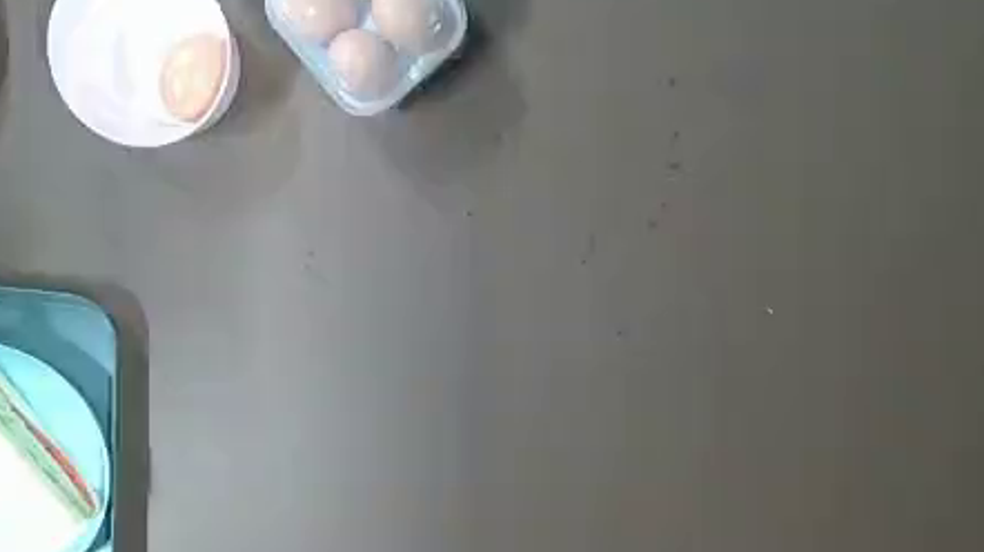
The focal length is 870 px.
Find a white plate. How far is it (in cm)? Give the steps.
Pixel: (132, 3)
Edges: (57, 83), (223, 14)
Apparent size = sqrt((223 - 57)^2 + (83 - 14)^2) = 180 px
Real size ≈ 11.8 cm
Depth = focal length * real size / apparent size = 870 * 11.8 / 180 = 57.0 cm
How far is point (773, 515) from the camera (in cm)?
62.0
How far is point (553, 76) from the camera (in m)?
0.58
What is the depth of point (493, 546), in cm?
63.1
